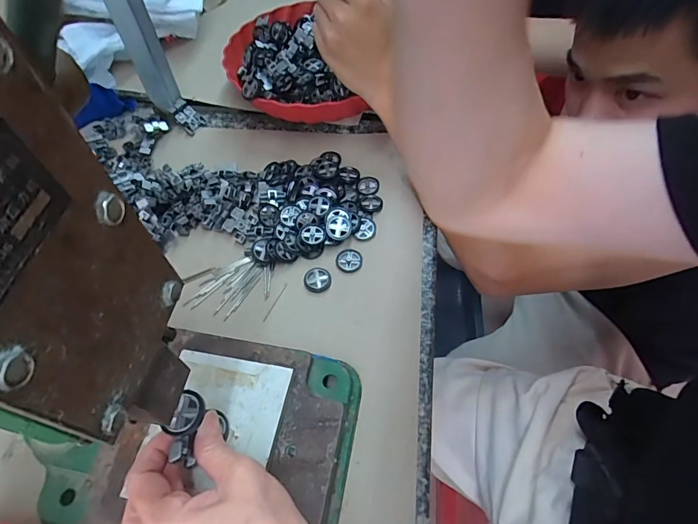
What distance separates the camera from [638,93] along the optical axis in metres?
0.39

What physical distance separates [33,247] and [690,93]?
52.1cm

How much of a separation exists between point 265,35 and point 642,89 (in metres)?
0.43

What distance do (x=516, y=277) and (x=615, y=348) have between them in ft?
1.32

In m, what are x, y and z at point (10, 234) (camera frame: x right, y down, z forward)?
(-0.090, -0.007, 0.112)

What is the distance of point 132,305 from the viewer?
0.17 meters

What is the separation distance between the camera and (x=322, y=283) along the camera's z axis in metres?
0.42

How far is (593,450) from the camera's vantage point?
325 mm

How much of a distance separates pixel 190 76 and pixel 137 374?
0.67 m

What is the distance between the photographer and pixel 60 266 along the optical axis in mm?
130

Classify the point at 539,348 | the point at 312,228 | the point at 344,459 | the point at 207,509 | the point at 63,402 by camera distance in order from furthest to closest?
the point at 539,348
the point at 312,228
the point at 344,459
the point at 207,509
the point at 63,402

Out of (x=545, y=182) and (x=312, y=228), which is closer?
(x=545, y=182)

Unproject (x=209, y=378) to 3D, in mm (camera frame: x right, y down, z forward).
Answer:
(-108, 90, 328)

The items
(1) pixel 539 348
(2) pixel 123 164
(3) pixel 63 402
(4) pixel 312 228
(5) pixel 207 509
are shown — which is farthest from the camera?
(1) pixel 539 348

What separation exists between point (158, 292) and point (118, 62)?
606 mm

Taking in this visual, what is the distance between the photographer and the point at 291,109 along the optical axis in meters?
0.49

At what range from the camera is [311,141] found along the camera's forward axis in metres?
0.55

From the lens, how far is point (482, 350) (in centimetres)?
81.6

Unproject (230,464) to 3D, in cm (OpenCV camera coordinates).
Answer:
(-7.2, 12.2, 25.4)

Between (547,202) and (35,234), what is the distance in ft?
0.80

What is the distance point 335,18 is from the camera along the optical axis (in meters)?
0.41

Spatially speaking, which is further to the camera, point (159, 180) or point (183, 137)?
point (183, 137)

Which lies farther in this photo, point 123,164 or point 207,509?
point 123,164
